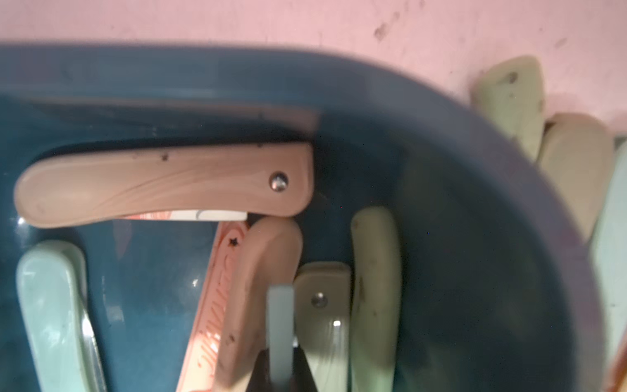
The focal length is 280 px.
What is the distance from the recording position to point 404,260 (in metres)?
0.093

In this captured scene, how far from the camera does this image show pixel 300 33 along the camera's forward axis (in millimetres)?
95

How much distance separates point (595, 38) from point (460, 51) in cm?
4.3

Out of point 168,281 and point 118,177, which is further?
point 168,281

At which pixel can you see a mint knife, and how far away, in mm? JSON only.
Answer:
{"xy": [281, 323], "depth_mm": 73}

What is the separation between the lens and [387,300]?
92 millimetres

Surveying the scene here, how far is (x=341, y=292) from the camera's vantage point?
9.8 cm

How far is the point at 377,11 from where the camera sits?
3.75 inches

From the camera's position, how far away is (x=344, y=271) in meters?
0.099

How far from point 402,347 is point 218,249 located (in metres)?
0.072

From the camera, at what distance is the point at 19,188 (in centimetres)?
8.3

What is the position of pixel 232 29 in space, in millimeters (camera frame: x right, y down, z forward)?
(-27, -52, 93)

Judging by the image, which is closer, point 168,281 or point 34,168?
point 34,168

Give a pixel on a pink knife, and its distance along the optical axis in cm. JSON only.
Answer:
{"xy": [207, 336], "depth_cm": 10.2}

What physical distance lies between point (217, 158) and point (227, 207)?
1.4 cm

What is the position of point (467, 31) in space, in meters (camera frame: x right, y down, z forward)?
(0.050, -0.050, 0.098)

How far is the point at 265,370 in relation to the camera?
79mm

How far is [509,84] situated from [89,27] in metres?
0.137

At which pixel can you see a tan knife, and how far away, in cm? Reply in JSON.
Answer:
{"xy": [159, 185], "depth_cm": 8.3}
